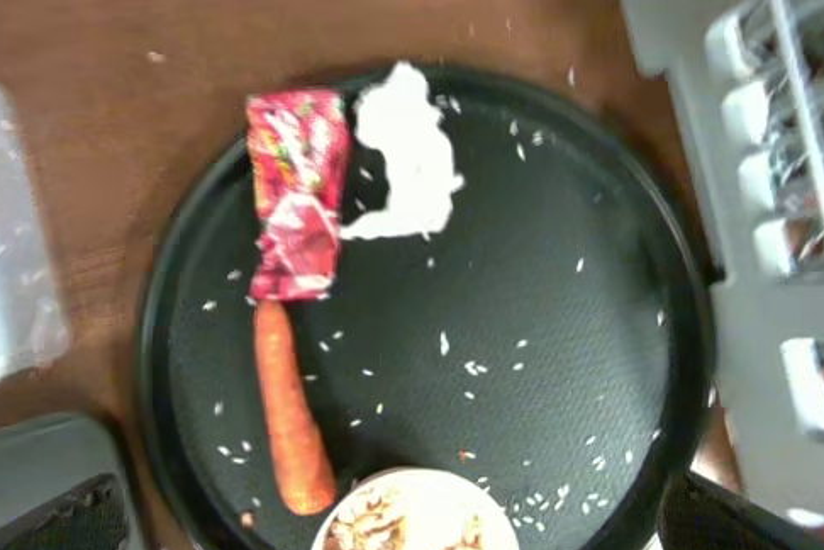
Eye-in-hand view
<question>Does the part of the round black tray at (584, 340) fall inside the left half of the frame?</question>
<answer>No.</answer>
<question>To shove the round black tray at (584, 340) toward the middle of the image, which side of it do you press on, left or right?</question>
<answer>Right.</answer>
